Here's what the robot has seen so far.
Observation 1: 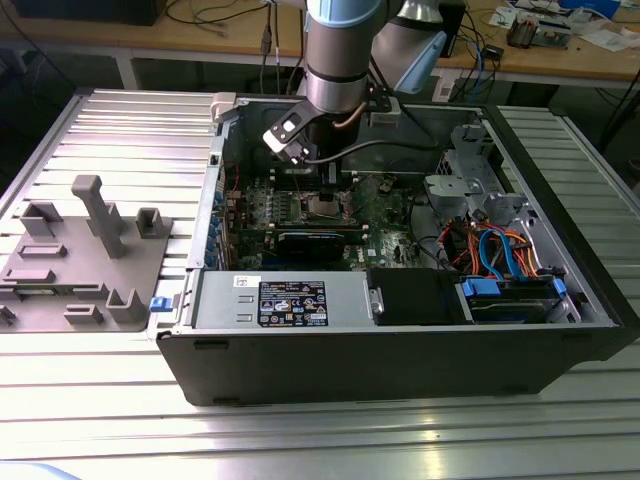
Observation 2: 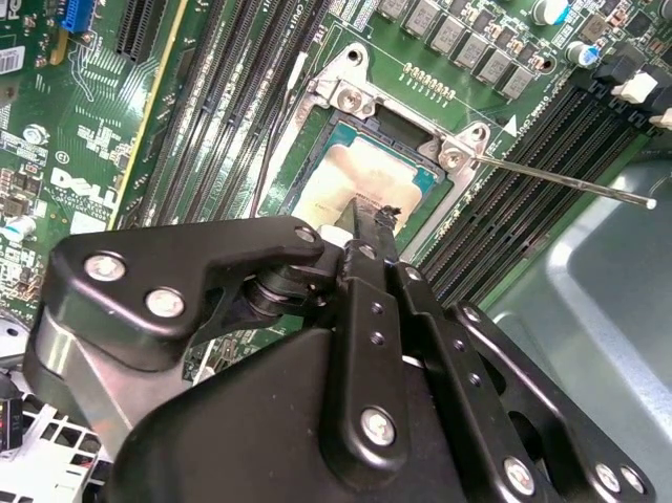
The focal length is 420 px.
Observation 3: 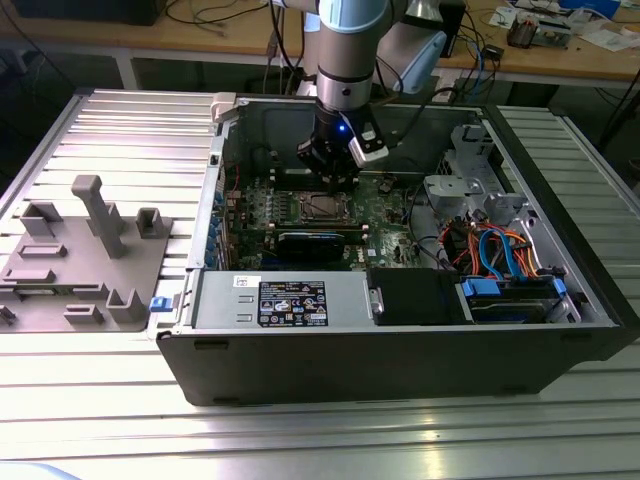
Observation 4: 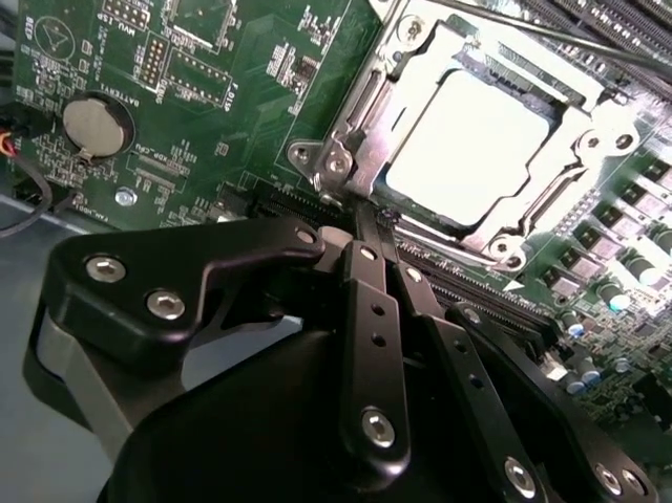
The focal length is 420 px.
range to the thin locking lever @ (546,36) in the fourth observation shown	12 cm
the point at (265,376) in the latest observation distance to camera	7 cm
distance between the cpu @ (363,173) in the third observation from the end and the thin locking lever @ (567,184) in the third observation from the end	7 cm
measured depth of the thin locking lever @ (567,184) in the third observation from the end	12 cm
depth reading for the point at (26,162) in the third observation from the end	16 cm
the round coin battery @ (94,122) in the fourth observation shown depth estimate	14 cm
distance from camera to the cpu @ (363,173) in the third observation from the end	16 cm
